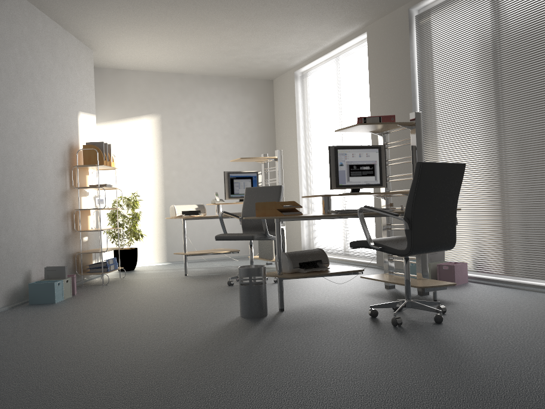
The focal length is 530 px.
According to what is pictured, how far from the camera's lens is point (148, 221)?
816 centimetres

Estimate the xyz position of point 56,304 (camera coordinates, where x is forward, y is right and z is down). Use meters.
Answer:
(4.91, -1.98, 0.92)

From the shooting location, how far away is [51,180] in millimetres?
5758

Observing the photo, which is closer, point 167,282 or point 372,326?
point 372,326

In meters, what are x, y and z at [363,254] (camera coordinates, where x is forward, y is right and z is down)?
(7.06, 1.22, 0.67)

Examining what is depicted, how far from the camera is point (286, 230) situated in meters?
8.81

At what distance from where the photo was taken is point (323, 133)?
7.95 meters

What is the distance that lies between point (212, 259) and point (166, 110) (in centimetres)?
245

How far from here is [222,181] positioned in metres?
8.66

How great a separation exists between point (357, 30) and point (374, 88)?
83 centimetres

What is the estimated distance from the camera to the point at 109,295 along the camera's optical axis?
5.27m

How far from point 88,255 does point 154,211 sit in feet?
6.04

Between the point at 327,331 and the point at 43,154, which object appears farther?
the point at 43,154

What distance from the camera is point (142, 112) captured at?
322 inches

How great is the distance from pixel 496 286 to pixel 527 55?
2.04 meters

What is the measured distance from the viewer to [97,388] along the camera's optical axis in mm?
2464

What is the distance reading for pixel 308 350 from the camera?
116 inches

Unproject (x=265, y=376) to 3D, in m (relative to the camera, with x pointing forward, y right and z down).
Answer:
(2.51, -0.03, 0.82)

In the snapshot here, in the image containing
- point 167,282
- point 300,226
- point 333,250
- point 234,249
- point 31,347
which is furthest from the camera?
point 300,226

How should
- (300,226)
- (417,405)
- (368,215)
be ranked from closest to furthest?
1. (417,405)
2. (368,215)
3. (300,226)

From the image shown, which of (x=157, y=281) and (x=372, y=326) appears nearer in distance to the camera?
(x=372, y=326)

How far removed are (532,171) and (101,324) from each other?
372 centimetres

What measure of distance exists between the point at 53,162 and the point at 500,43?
4684 mm
